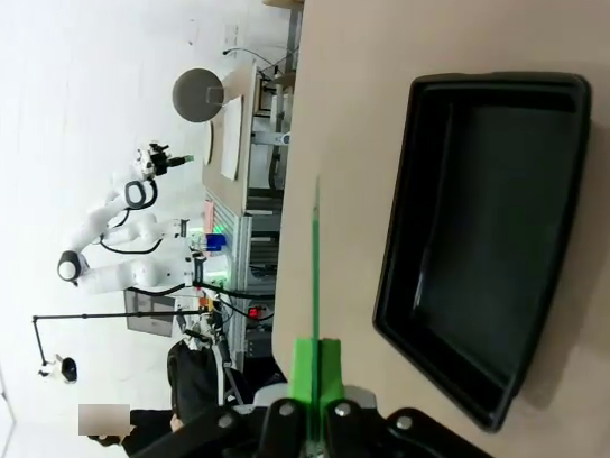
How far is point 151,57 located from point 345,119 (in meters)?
2.80

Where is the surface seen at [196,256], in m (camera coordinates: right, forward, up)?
(-0.452, 1.631, -0.112)

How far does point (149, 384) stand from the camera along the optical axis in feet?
9.65

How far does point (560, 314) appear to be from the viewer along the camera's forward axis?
18.3 centimetres

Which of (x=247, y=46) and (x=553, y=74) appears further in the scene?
(x=247, y=46)

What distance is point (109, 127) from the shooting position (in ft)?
8.74

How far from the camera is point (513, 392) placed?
178 millimetres

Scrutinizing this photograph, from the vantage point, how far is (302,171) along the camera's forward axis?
53.6 centimetres

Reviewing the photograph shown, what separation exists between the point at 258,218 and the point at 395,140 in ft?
4.30

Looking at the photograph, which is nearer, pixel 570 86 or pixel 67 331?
pixel 570 86

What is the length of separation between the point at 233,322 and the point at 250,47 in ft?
7.35

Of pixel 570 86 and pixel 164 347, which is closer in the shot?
pixel 570 86

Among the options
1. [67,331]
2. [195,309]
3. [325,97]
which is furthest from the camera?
[67,331]

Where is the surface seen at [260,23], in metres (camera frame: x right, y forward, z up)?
(-0.355, 2.910, 1.647)

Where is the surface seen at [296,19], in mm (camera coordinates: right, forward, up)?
(-72, 2965, 1703)

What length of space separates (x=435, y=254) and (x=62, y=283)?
3.18 meters

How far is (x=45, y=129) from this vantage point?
247.6 cm

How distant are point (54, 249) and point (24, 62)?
4.815 ft

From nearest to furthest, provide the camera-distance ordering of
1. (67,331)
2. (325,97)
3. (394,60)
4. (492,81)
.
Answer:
(492,81) → (394,60) → (325,97) → (67,331)

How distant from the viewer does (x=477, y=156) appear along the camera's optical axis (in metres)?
0.24

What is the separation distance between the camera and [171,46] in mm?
2707

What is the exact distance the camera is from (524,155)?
0.21 m

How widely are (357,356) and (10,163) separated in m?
3.11
